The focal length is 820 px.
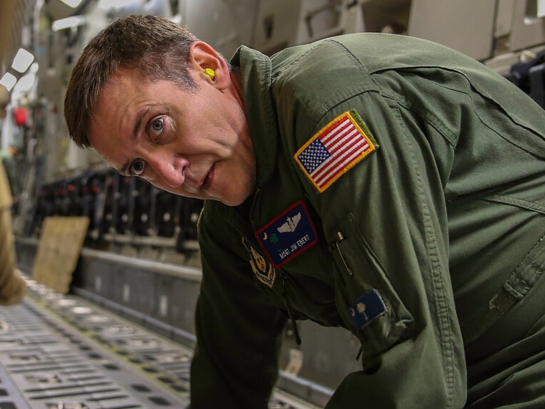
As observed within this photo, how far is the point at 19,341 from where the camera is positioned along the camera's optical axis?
5.74 m

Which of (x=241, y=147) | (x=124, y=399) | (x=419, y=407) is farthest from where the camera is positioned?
(x=124, y=399)

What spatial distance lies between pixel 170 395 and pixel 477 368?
276 centimetres

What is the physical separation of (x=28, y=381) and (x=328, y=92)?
3.40 m

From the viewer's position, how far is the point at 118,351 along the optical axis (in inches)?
218

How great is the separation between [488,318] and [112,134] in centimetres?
79

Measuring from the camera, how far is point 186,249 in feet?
23.0

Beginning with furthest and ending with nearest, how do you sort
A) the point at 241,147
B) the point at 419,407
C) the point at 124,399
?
the point at 124,399
the point at 241,147
the point at 419,407

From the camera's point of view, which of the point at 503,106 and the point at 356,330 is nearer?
the point at 356,330

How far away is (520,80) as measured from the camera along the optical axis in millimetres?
3541

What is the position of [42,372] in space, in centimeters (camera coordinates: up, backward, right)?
(-97, -461, -133)

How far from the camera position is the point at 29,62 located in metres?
1.59

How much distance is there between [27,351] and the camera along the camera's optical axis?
532cm

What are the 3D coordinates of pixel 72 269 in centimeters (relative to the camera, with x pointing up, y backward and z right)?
(-85, -1040, -260)

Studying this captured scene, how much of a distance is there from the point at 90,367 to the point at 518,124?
12.2 feet

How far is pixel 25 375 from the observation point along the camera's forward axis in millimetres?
4475

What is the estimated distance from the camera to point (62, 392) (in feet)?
13.4

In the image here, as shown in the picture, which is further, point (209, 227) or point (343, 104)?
point (209, 227)

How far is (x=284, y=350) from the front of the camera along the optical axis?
4.86 m

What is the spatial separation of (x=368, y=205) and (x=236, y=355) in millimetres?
648

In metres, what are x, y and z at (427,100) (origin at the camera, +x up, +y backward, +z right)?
(0.19, -1.57, 0.28)

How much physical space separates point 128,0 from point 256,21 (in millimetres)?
4072

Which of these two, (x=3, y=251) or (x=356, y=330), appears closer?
(x=356, y=330)
